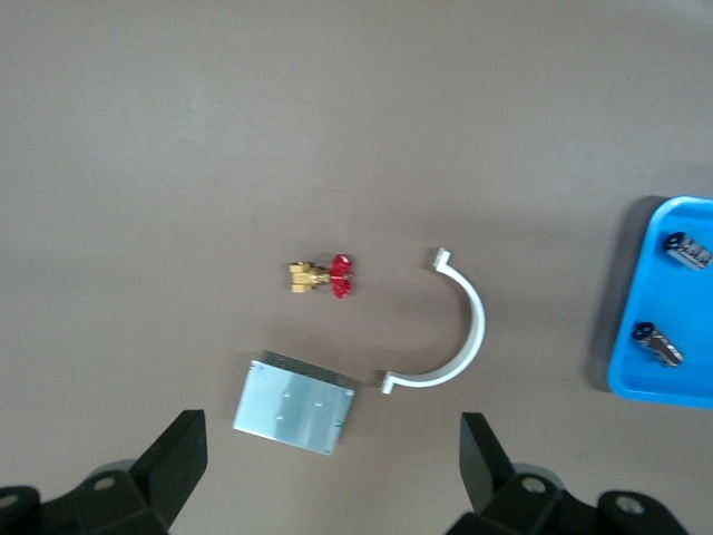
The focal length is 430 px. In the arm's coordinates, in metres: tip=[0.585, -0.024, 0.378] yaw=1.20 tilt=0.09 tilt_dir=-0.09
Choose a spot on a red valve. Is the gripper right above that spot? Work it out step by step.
Red valve: pixel (340, 273)
Going straight down, the gripper lands at: (343, 274)
Error right in the image ≈ -0.004 m
Error up in the image ≈ 0.002 m
Image right, in the arm's axes = (cos(yaw), sin(yaw)) = (cos(1.20), sin(1.20)) = (0.362, 0.932)
Image up, in the arm's axes = (-sin(yaw), cos(yaw)) = (-0.932, 0.362)
Move = error right × image right + error up × image up = -0.004 × (0.362, 0.932) + 0.002 × (-0.932, 0.362) = (-0.003, -0.003) m
Target = tip + move = (0.585, -0.024) + (-0.003, -0.003) = (0.582, -0.027) m
Distance to move = √((-0.003)² + (-0.003)²) = 0.004 m
Lined up (within 0.02 m)? 0.004 < 0.02, so yes
